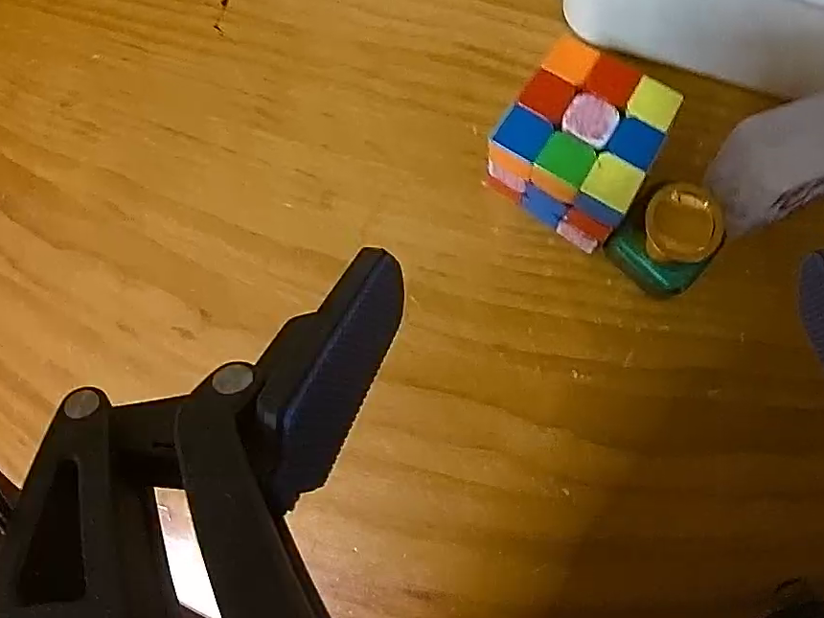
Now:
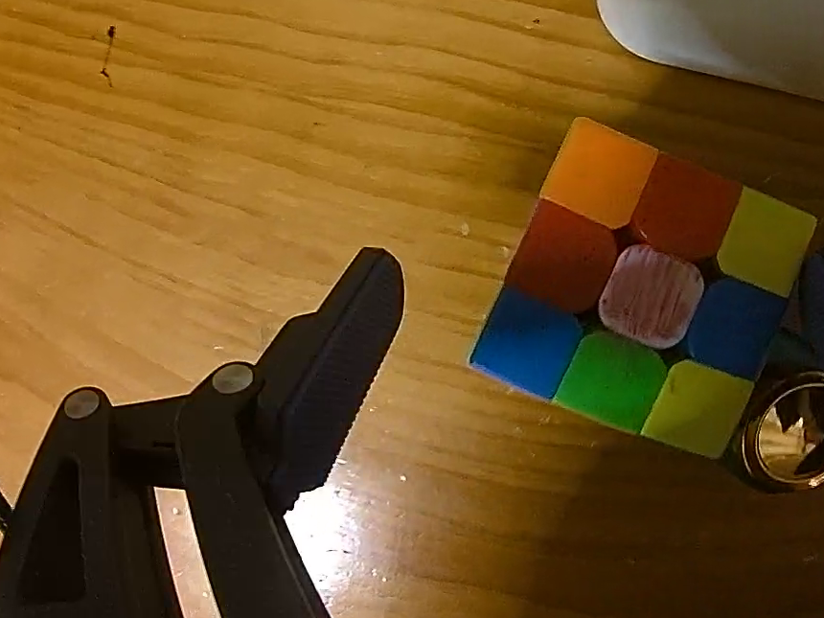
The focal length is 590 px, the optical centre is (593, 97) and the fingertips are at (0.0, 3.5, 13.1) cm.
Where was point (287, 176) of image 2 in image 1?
[357, 97]
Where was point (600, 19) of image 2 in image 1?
[565, 20]
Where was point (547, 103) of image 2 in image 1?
[530, 65]
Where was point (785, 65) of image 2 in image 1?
[683, 44]
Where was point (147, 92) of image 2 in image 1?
[254, 42]
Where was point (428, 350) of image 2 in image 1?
[441, 204]
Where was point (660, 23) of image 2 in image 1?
[600, 6]
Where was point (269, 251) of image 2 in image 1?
[340, 142]
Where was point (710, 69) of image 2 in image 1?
[634, 49]
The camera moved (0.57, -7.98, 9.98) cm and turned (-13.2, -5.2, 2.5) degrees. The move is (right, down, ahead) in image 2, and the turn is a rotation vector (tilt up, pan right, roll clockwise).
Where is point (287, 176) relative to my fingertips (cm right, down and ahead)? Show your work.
Same point in image 1: (357, 97)
Lens distortion: large, but it mostly cancels out here
With the camera's turn undone = (357, 97) rotated by (13.2, 5.2, -2.5) degrees = (410, -30)
Disparity in y = -30 − 176 = -206 px
Pixels from centre = -30 − 97 = -127 px
Depth = (focal length × move down − pixels from centre × move ahead) / disparity = (590 × (-7.98) − (-127) × 9.98) / (-206) = (-4708.2 − (-1267.46)) / (-206) = -3440.74 / (-206) = 16.7 cm
Right of the camera ≈ -9.6 cm
Down from the camera ≈ 2.5 cm
Offset = (right, down, depth) − fingertips = (-9.6, 2.5, 16.7) − (0.0, 3.5, 13.1) = (-9.6, -1.0, 3.6) cm
Between the fingers? no
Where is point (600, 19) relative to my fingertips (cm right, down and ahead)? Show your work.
Same point in image 1: (565, 20)
Lens distortion: small
With the camera's turn undone = (565, 20) rotated by (13.2, 5.2, -2.5) degrees = (612, -125)
Disparity in y = -125 − 19 = -144 px
Pixels from centre = -125 − 97 = -222 px
Depth = (focal length × move down − pixels from centre × move ahead) / disparity = (590 × (-7.98) − (-222) × 9.98) / (-144) = (-4708.2 − (-2215.56)) / (-144) = -2492.64 / (-144) = 17.3 cm
Right of the camera = (x − centre x) × depth / focal length = (600 − 593) × 17.3 / 590 = 0.2 cm
Down from the camera = (y − centre y) × depth / focal length = (19 − 97) × 17.3 / 590 = -2.3 cm
Offset = (right, down, depth) − fingertips = (0.2, -2.3, 17.3) − (0.0, 3.5, 13.1) = (0.2, -5.8, 4.2) cm
Between the fingers? no
